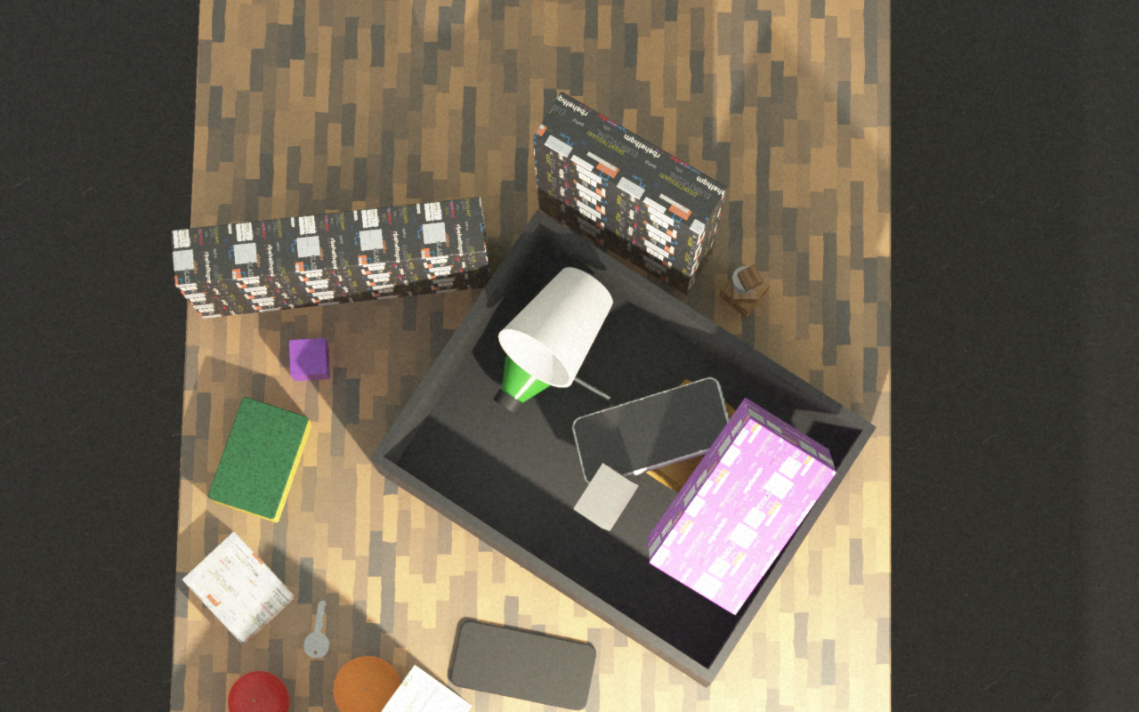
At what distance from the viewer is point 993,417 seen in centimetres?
364.9

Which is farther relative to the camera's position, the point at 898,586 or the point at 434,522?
the point at 898,586

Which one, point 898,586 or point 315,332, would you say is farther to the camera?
point 898,586

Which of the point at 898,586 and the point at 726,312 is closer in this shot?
the point at 726,312

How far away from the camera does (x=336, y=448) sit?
276.3 centimetres

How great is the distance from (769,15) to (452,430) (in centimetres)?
55.2

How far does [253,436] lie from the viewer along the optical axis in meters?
2.726

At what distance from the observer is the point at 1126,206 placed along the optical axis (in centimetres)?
369.4

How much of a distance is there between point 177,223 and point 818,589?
1.316m

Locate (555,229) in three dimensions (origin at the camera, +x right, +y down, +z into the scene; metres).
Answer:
(-0.014, -0.126, 2.675)

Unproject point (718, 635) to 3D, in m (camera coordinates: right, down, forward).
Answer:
(0.151, 0.283, 2.728)

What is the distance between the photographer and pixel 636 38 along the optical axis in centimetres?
282.9

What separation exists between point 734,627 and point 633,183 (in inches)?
19.00

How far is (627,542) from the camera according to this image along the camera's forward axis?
8.999 ft

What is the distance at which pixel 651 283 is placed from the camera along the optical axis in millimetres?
2666

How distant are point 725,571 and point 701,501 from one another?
0.249 ft

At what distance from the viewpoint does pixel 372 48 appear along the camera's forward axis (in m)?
2.830
